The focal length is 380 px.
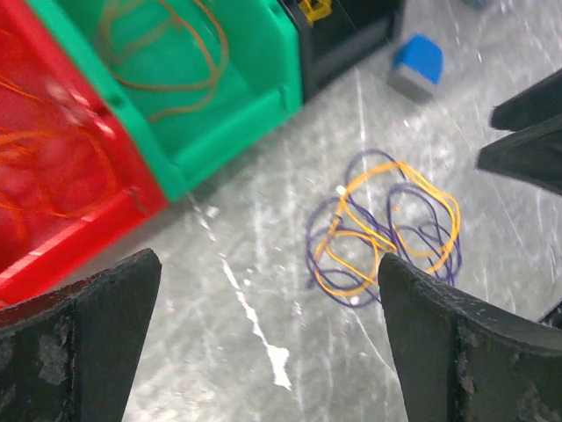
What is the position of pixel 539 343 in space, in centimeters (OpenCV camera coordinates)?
(4.4, 2.2, 6.3)

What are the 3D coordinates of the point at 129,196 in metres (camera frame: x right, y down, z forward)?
(-0.089, -0.009, 0.224)

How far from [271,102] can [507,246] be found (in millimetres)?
297

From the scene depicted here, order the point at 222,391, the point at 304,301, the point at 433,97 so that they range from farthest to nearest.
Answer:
the point at 433,97, the point at 304,301, the point at 222,391

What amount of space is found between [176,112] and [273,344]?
0.625 feet

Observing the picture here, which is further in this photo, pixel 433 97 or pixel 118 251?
pixel 433 97

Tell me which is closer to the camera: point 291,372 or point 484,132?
point 291,372

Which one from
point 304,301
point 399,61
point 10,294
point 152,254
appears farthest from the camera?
point 399,61

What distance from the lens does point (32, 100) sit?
0.808 feet

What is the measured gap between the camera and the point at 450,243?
1.192ft

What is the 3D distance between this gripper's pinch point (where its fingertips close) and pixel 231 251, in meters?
0.145

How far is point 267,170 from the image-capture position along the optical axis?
305 mm

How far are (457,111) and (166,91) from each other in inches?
11.16

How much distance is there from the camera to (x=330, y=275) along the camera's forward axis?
1.041 ft

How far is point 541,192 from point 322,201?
0.890 ft

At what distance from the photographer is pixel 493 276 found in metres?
0.381

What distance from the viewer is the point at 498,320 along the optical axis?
0.081 m

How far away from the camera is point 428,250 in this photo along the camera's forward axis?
0.355 metres

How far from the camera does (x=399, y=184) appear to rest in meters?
0.350

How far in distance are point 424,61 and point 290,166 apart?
16.2 cm

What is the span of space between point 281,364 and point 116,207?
0.567ft

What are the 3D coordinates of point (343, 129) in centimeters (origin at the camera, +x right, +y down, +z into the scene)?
(5.5, -7.1, 33.3)

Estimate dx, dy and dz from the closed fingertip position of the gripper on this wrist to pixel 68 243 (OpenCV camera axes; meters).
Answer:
(-0.114, 0.000, 0.062)

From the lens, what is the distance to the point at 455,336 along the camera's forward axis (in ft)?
0.269

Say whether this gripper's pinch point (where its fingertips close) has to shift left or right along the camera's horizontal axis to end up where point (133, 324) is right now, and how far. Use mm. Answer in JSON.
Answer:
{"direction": "left", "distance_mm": 43}

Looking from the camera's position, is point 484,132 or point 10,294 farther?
point 484,132

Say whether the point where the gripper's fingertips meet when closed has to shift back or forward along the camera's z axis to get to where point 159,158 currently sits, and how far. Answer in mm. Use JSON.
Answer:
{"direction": "forward", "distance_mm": 69}
